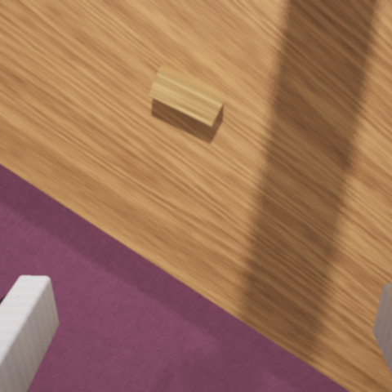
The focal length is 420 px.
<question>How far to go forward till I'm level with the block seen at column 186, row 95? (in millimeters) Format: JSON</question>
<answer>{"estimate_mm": 242}</answer>
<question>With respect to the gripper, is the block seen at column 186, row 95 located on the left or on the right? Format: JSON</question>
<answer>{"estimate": "left"}</answer>
